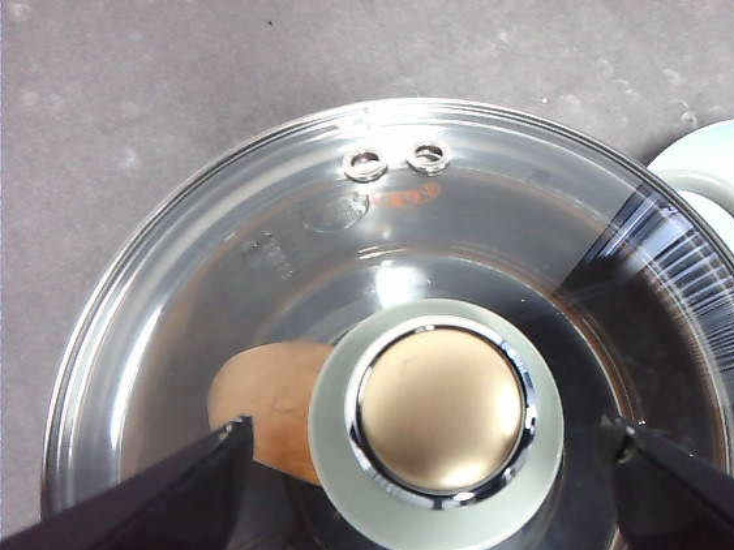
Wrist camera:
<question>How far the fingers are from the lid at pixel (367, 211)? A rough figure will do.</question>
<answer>0.13 m in a straight line.</answer>
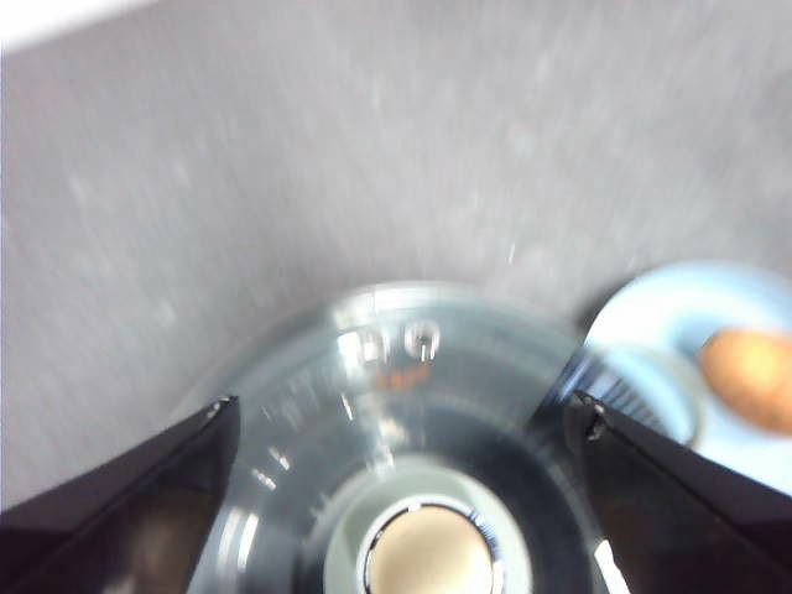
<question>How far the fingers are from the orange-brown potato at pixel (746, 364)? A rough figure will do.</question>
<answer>0.30 m in a straight line.</answer>
